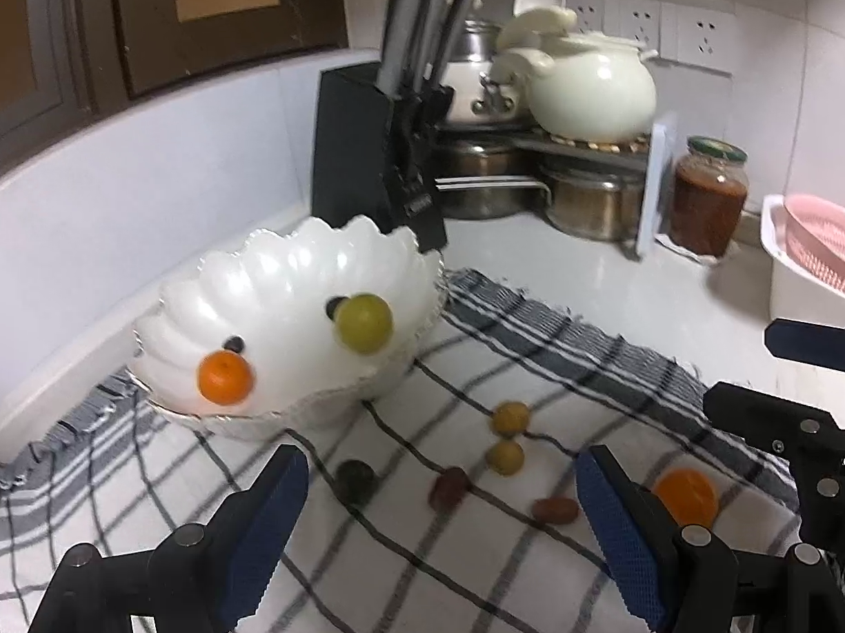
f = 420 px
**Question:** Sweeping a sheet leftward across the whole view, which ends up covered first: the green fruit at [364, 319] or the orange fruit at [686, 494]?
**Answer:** the orange fruit

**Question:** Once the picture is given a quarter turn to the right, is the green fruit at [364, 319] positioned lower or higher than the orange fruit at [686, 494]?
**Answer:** higher

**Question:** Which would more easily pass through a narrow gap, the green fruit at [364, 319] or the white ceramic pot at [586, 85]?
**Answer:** the green fruit

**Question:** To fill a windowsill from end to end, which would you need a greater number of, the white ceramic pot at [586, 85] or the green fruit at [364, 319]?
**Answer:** the green fruit

